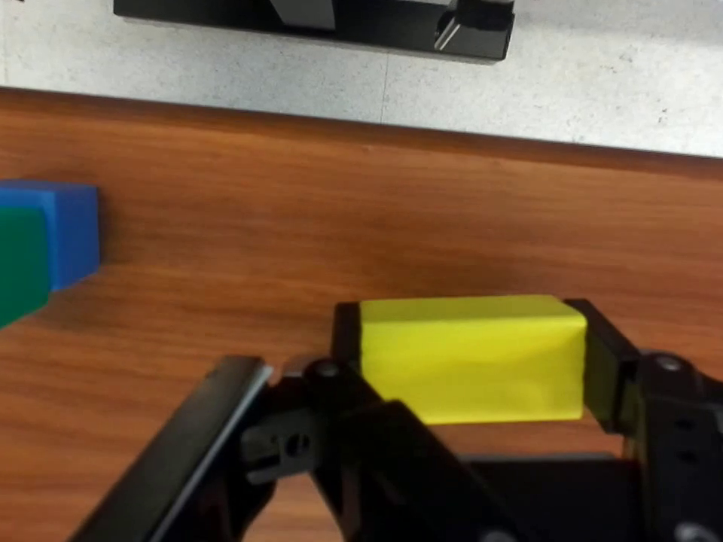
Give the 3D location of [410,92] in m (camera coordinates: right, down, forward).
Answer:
(0.080, -0.289, 0.893)

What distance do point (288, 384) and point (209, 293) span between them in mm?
83

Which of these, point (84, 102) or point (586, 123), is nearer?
point (84, 102)

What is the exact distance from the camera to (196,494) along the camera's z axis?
8.6 centimetres

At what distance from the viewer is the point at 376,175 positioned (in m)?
0.188

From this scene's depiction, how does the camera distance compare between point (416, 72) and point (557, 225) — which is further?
point (416, 72)

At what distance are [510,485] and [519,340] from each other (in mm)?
63

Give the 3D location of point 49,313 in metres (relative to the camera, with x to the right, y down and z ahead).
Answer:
(-0.110, 0.015, 0.198)

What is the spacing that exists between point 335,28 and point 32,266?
2.489 ft

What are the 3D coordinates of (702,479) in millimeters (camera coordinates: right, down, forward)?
(50, 30, 79)

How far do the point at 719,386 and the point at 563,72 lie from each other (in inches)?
34.09

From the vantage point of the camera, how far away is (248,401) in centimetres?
10.9

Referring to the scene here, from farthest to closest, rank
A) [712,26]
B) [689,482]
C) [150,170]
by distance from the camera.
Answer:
[712,26], [150,170], [689,482]

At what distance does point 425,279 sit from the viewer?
0.195 m

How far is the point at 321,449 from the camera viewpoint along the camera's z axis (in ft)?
0.390

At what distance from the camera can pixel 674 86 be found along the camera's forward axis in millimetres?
879

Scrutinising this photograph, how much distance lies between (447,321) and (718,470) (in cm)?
7.2

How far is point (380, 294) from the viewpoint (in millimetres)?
196

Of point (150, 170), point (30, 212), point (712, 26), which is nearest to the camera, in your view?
point (30, 212)

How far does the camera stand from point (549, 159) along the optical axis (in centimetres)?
18.7

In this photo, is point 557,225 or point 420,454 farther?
point 557,225

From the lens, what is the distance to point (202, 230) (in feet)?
0.633

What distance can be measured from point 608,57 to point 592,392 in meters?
0.882
